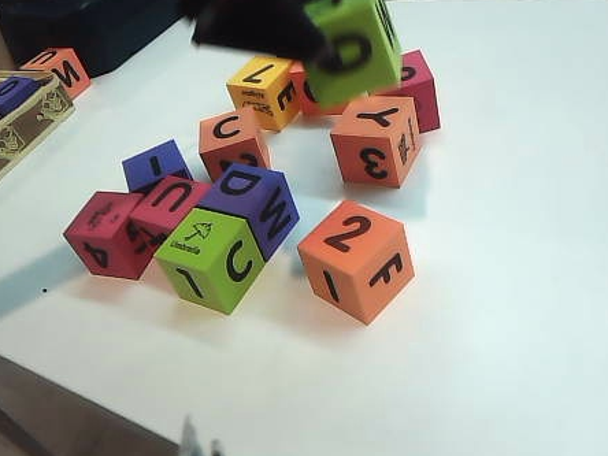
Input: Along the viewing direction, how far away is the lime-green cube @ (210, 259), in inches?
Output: Somewhere near 16.6in.
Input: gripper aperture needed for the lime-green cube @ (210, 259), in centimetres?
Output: Somewhere near 6.8cm.
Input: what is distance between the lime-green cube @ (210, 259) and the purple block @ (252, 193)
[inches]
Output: My estimate is 2.6in.
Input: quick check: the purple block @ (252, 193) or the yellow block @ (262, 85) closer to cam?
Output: The purple block is in front.
